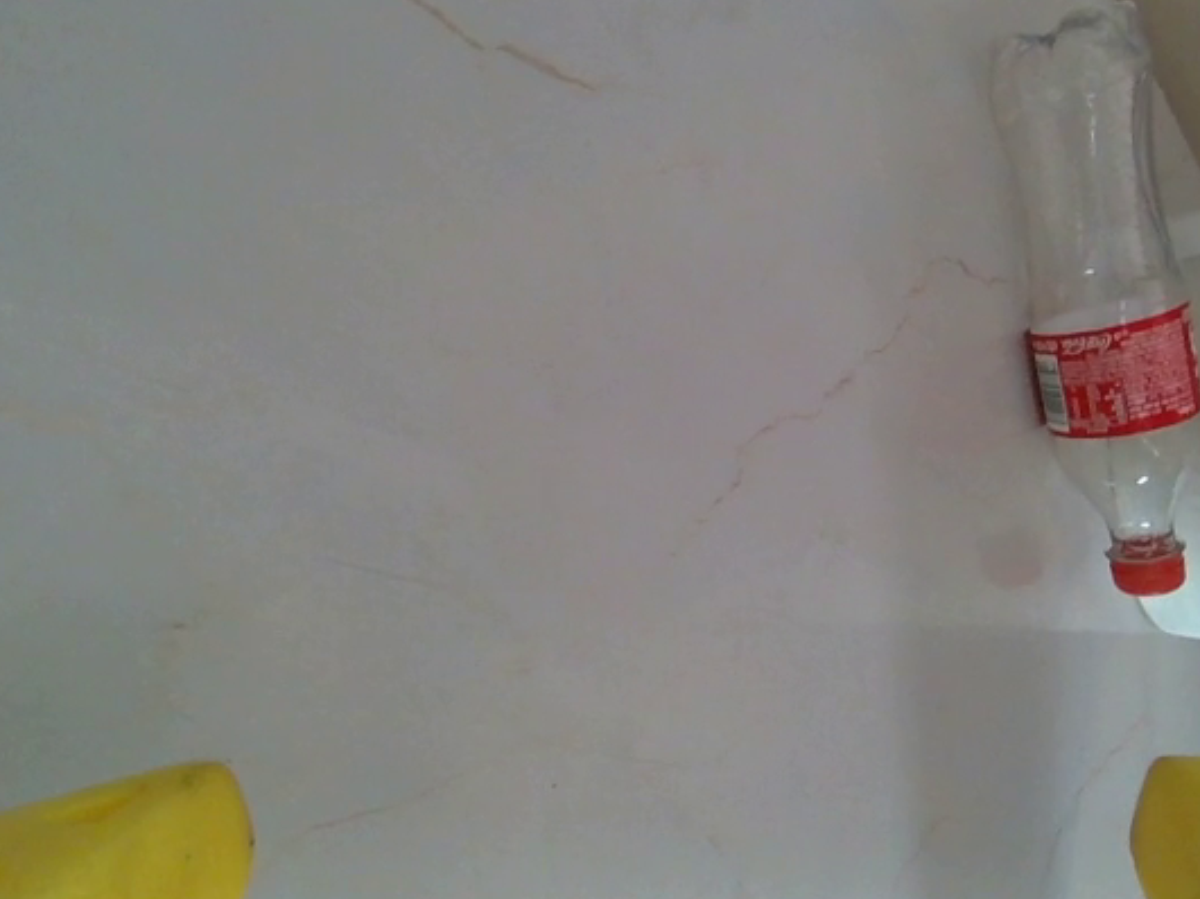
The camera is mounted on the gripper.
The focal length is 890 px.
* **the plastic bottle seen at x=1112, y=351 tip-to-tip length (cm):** 23
